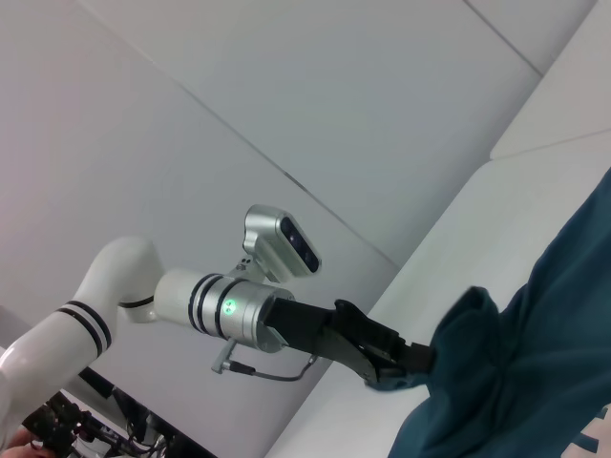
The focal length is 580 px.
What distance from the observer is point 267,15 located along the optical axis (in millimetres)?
868

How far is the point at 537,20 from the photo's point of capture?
944mm

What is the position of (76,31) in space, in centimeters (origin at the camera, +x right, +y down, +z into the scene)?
(-32.8, -28.2, 81.9)

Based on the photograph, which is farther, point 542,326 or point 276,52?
point 276,52

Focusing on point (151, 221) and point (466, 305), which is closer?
point (466, 305)

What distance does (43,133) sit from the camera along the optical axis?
0.82 m

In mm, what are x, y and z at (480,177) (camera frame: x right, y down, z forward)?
(255, -81, 873)

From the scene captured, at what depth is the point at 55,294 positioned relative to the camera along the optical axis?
84.4 cm

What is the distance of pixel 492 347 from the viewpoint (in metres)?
0.49

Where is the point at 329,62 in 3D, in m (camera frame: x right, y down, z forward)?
(0.029, -0.261, 0.894)

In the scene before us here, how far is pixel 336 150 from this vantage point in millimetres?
916

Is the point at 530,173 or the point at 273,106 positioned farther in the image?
the point at 273,106

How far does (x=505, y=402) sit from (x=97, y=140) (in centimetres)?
65.5

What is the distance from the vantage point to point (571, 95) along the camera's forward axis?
2.609ft

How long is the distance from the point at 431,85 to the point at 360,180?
18.9 centimetres

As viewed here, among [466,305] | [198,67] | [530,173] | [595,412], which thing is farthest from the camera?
[198,67]

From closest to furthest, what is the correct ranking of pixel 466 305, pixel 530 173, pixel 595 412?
pixel 595 412 → pixel 466 305 → pixel 530 173

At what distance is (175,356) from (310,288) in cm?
23.3

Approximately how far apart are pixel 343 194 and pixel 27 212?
466mm

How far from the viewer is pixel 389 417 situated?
0.63 m

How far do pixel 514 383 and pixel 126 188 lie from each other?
0.61 m

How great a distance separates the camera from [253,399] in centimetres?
90.2

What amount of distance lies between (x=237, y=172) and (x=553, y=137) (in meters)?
0.45
